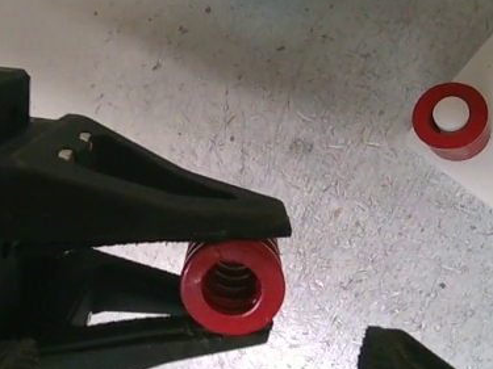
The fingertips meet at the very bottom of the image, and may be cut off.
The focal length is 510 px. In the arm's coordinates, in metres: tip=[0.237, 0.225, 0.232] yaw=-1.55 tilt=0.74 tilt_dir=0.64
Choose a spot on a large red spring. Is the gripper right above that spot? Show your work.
Large red spring: at (233, 280)
Where the gripper would land: (379, 279)
Offset right in the picture ~ -0.016 m
Offset up in the picture ~ 0.010 m
Picture right, in the arm's axes = (cos(yaw), sin(yaw)) = (cos(-1.55), sin(-1.55)) = (0.021, -1.000)
Picture up, in the arm's axes = (-sin(yaw), cos(yaw)) = (1.000, 0.021)
Move = offset right * picture right + offset up * picture up = -0.016 * (0.021, -1.000) + 0.010 * (1.000, 0.021) = (0.010, 0.016) m
Target = tip + move = (0.237, 0.225) + (0.010, 0.016) = (0.247, 0.241) m
Distance to move = sqrt(0.010**2 + 0.016**2) = 0.019 m
Lined up (within 0.02 m)? 0.019 < 0.02, so yes
